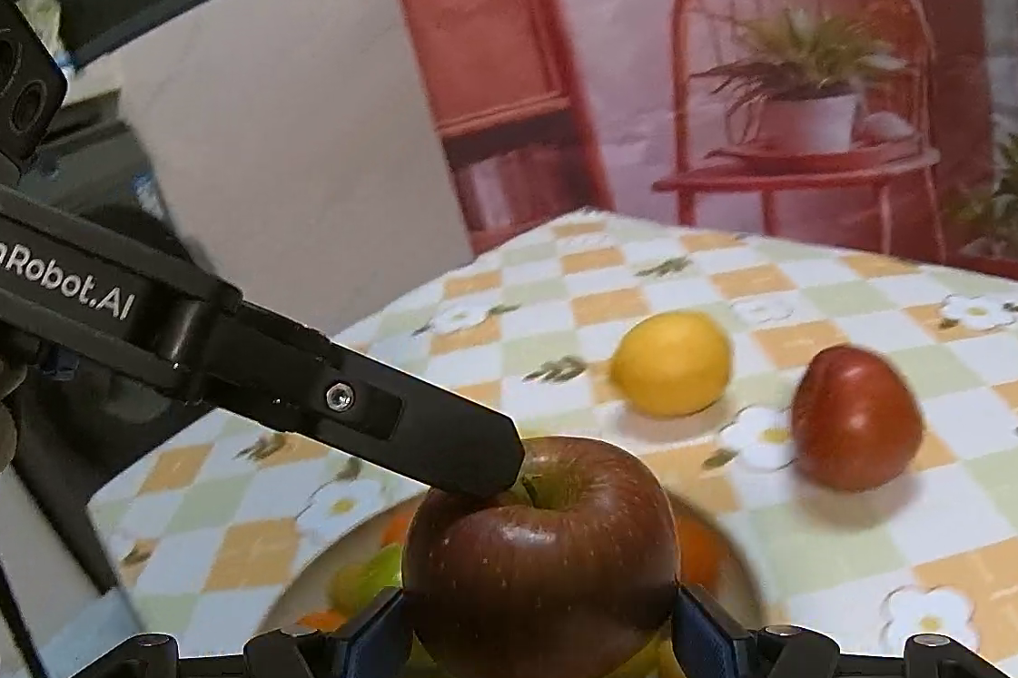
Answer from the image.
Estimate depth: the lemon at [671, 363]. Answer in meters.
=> Depth: 0.333 m.
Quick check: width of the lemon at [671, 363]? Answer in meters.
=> Something like 0.062 m.
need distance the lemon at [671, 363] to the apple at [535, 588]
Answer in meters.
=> Close to 0.233 m.
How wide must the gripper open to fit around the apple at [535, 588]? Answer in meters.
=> The apple at [535, 588]: about 0.057 m.
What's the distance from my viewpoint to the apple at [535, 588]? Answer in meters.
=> About 0.118 m from the camera.
